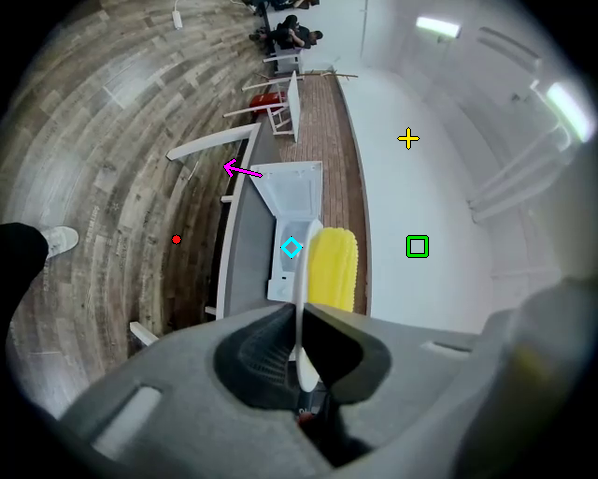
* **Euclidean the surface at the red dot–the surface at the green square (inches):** 74.7
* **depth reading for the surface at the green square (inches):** 38.0
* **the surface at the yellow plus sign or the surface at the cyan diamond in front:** surface at the cyan diamond
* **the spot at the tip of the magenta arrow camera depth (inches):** 53.3
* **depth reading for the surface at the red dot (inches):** 33.3
